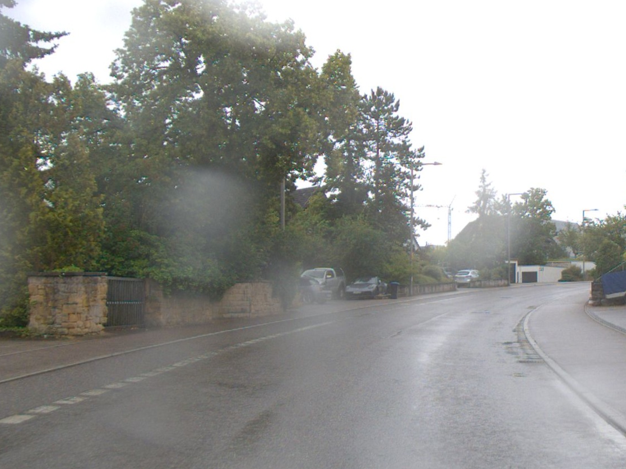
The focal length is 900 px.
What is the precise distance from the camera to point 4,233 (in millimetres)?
19721

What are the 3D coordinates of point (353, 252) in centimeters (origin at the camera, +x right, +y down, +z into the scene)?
(258, 109, 5795)

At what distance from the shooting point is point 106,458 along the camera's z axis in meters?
7.39

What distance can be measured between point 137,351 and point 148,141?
11879 millimetres

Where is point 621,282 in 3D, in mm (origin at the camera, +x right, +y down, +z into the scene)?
(14906, 2185, 42593)

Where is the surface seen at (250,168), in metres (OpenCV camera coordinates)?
(-2.16, -2.17, 32.00)

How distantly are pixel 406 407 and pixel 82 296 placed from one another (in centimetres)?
1073

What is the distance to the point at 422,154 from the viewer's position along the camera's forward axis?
62879 millimetres

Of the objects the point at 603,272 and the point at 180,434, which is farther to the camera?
the point at 603,272

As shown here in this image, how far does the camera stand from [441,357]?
16.8 m

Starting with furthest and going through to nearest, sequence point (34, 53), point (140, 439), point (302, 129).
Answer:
point (34, 53) → point (302, 129) → point (140, 439)

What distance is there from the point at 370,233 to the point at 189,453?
49.6 meters

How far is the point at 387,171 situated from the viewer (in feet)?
208

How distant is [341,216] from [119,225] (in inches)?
1511

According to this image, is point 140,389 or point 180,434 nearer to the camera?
point 180,434

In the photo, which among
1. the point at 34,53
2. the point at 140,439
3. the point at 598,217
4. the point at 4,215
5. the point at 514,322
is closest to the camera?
the point at 140,439

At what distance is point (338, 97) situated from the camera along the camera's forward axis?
28.9m

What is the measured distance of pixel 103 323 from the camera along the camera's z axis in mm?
20244

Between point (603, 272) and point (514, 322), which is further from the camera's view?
point (603, 272)

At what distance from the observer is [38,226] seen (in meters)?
19.4

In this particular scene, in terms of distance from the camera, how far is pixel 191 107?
26.1 m

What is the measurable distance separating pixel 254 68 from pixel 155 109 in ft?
11.0

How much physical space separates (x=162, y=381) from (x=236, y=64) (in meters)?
14.7
